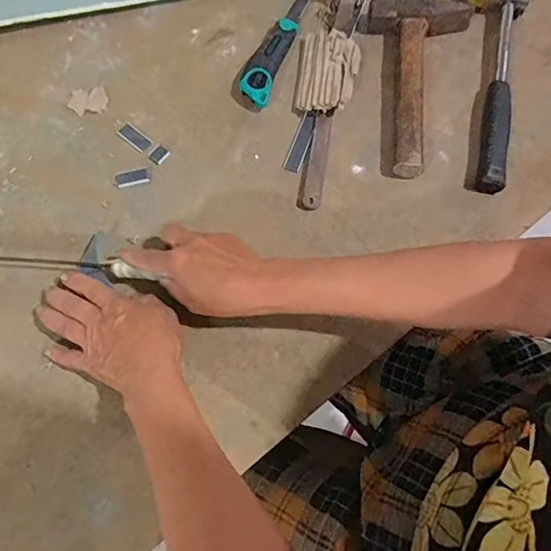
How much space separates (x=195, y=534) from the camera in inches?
12.59

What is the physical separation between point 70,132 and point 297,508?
0.463m

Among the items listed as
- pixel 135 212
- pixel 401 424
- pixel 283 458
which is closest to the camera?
pixel 401 424

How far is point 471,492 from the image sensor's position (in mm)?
344

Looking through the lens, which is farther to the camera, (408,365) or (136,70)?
(136,70)

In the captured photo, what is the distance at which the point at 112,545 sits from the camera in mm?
437

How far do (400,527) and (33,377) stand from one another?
0.348 metres

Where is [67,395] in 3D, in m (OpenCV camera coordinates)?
(-0.193, 0.110, 0.481)

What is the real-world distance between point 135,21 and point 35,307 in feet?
1.217

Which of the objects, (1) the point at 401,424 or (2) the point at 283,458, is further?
(2) the point at 283,458

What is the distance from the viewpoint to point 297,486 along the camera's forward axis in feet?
1.532

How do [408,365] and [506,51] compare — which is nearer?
[408,365]

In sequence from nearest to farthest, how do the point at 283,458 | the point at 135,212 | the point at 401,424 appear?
1. the point at 401,424
2. the point at 283,458
3. the point at 135,212

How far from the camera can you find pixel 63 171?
56.2 centimetres

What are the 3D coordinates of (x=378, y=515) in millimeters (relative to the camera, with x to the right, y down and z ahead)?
(78, 182, 394)

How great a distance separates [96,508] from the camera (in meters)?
0.448

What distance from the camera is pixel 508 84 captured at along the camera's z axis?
0.566m

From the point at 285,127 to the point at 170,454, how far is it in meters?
0.375

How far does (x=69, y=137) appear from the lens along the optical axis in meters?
0.576

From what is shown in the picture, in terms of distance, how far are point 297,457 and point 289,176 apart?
0.947 feet

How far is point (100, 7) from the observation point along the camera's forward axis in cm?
62.1

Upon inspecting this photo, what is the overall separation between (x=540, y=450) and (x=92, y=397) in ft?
1.229

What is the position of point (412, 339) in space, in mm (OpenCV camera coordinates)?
(131, 61, 487)
